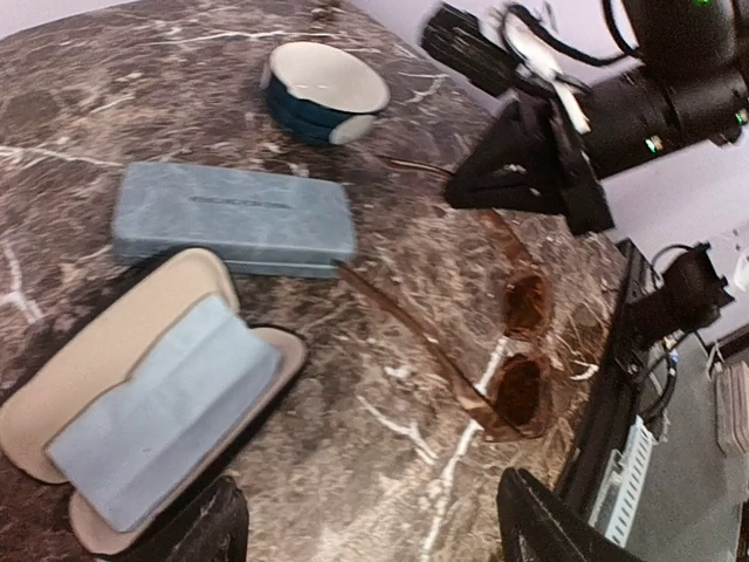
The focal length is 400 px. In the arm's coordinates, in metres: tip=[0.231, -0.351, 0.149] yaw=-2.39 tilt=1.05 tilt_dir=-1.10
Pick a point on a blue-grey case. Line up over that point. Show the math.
Blue-grey case: at (269, 223)
Spot straight below the gripper: (267, 502)
Offset right in the picture ≈ -0.021 m
Offset up in the picture ≈ 0.163 m
Picture right, in the arm's axes = (cos(yaw), sin(yaw)) = (cos(-2.39), sin(-2.39)) = (-0.731, -0.683)
Picture up, in the arm's axes = (-sin(yaw), cos(yaw)) = (0.683, -0.731)
Move = offset right · picture right + offset up · picture up = -0.021 · (-0.731, -0.683) + 0.163 · (0.683, -0.731) = (0.127, -0.105) m
Goal = tip + move = (0.231, -0.351) + (0.127, -0.105) = (0.358, -0.456) m
Length of the move = √(0.127² + (-0.105)²) = 0.165 m
Lined up to begin with (within 0.02 m)? 0.165 ≥ 0.02, so no
